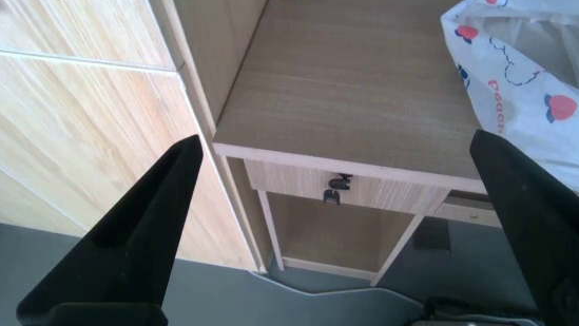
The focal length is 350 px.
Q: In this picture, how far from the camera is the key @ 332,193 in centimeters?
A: ~48.5 centimetres.
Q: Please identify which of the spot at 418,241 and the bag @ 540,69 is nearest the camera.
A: The bag @ 540,69.
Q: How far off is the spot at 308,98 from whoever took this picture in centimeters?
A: ~48.1 centimetres.
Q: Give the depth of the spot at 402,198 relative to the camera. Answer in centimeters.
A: ~51.2 centimetres.
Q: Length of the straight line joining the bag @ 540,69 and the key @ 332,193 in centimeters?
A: ~28.2 centimetres.
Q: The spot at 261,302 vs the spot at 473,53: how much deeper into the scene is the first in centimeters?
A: ~61.6 centimetres.
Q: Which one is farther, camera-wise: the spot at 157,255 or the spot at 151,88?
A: The spot at 151,88.
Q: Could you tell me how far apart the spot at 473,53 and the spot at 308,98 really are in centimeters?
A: ~21.2 centimetres.
